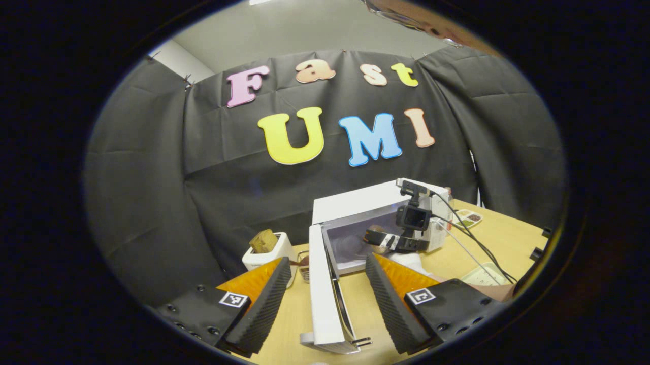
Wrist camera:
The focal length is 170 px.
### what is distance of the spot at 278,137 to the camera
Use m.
0.796 m, roughly.

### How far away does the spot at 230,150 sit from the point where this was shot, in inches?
29.1 in, roughly.

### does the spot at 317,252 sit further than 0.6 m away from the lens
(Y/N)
N

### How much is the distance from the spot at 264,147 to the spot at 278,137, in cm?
Roughly 9.6 cm in a straight line.

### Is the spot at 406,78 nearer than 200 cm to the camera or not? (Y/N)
Y

